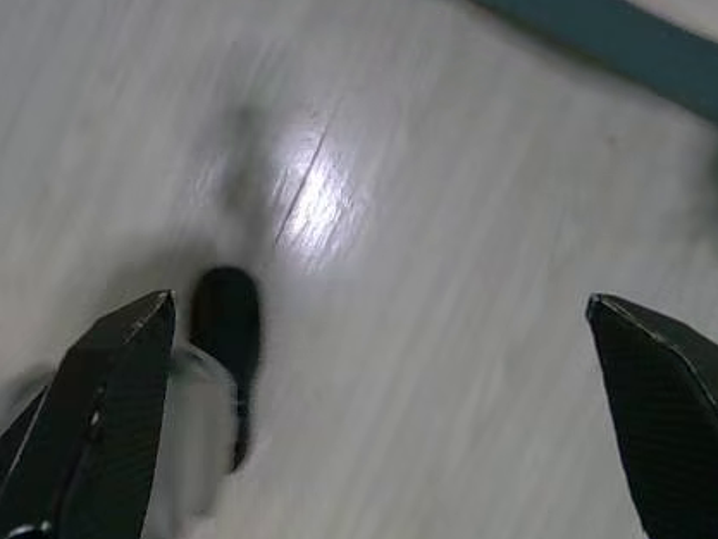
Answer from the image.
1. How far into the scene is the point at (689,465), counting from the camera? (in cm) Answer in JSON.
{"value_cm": 8.4}
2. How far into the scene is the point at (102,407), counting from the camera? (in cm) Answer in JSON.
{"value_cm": 8.1}
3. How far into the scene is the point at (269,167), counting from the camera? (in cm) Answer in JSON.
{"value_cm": 62.5}
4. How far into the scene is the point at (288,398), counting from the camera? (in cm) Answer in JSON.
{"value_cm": 66.1}
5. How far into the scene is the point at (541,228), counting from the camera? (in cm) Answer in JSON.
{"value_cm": 66.5}
